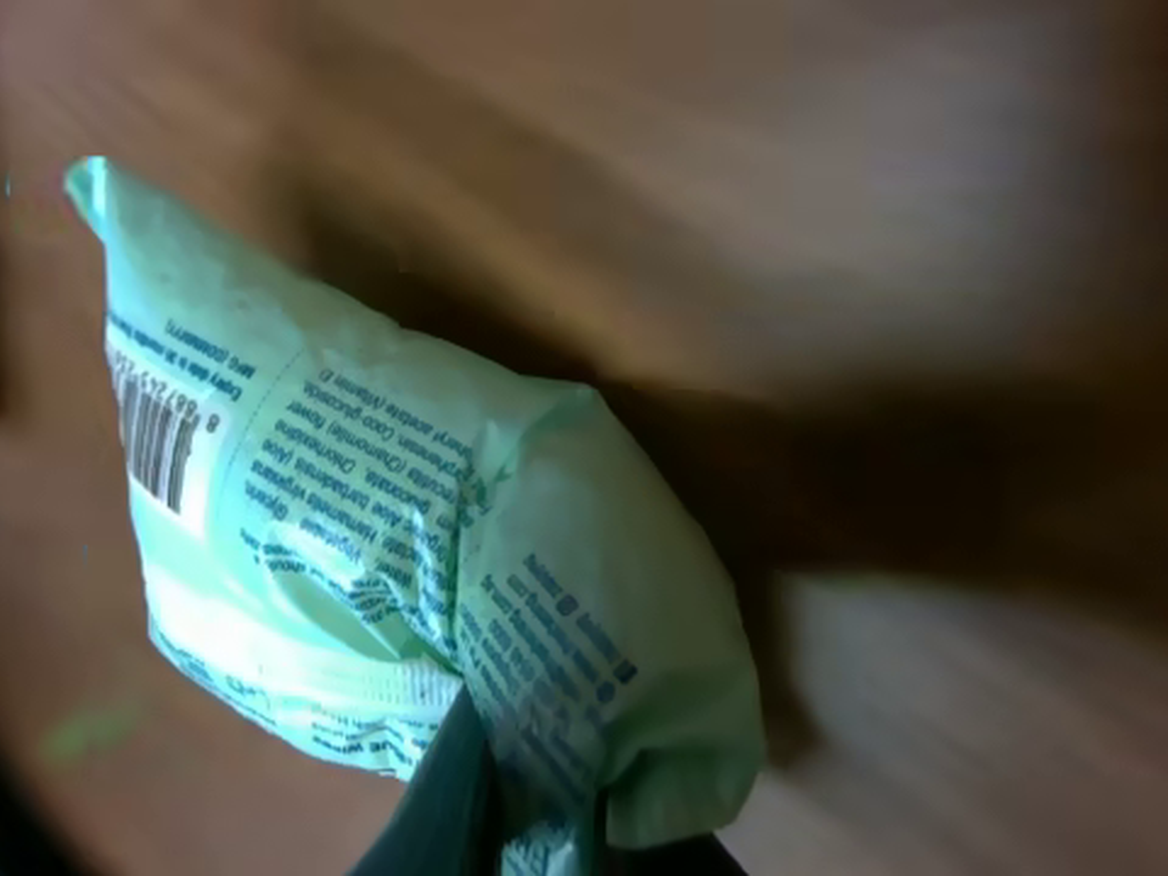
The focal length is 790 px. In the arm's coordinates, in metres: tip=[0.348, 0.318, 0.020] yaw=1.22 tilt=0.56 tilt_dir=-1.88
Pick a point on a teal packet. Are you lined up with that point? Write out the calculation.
Teal packet: at (417, 531)
Going straight down, the gripper lands at: (641, 612)
Error right in the picture: about -0.014 m
Error up in the picture: about 0.025 m
Picture right, in the arm's axes = (cos(yaw), sin(yaw)) = (cos(1.22), sin(1.22)) = (0.344, 0.939)
Picture up, in the arm's axes = (-sin(yaw), cos(yaw)) = (-0.939, 0.344)
Move = error right * picture right + error up * picture up = -0.014 * (0.344, 0.939) + 0.025 * (-0.939, 0.344) = (-0.028, -0.005) m
New position = tip + move = (0.348, 0.318) + (-0.028, -0.005) = (0.320, 0.313) m
Length of the move = sqrt((-0.028)^2 + (-0.005)^2) = 0.028 m
Lined up (within 0.02 m)? 0.028 >= 0.02, so no
